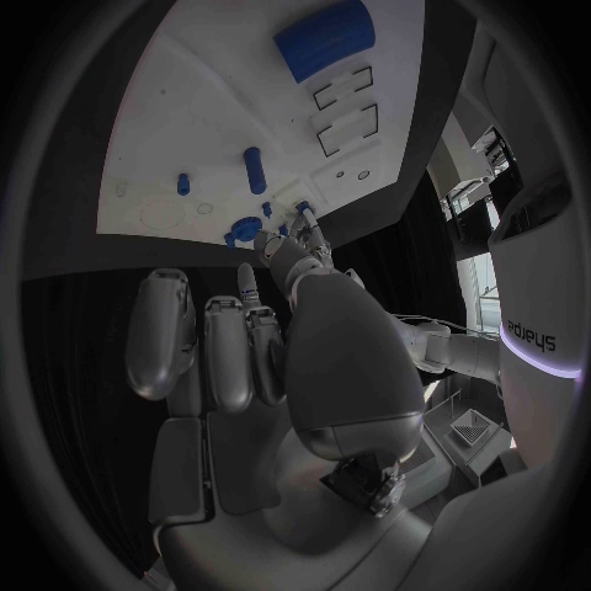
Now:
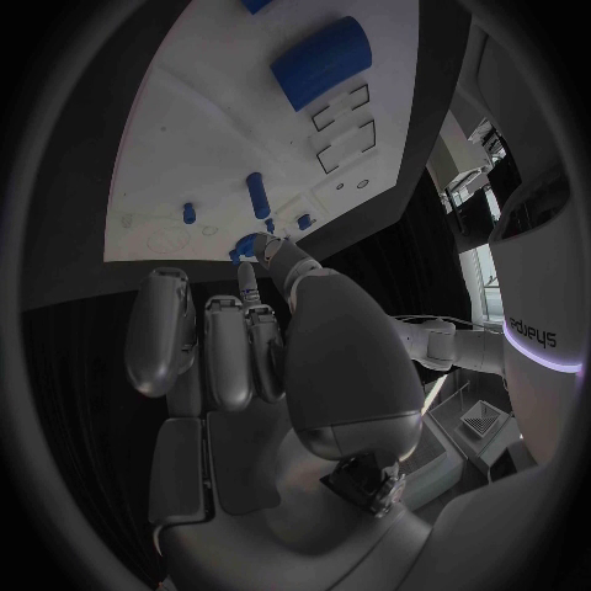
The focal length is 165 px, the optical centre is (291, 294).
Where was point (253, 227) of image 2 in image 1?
[249, 209]
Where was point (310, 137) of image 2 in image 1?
[312, 117]
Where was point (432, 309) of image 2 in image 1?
[428, 313]
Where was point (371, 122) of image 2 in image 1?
[373, 106]
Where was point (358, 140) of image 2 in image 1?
[360, 126]
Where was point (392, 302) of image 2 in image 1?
[387, 304]
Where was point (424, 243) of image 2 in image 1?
[422, 247]
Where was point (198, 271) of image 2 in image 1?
[192, 254]
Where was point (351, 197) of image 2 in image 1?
[351, 188]
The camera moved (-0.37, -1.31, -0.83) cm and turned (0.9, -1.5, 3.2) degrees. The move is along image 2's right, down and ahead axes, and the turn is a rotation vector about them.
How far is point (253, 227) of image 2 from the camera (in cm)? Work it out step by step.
In image 1: (249, 209)
Lens distortion: too large to triangulate
Depth ≈ 27.2 cm
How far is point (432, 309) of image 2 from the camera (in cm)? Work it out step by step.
In image 1: (428, 313)
Lens distortion: too large to triangulate
Depth ≈ 108.9 cm
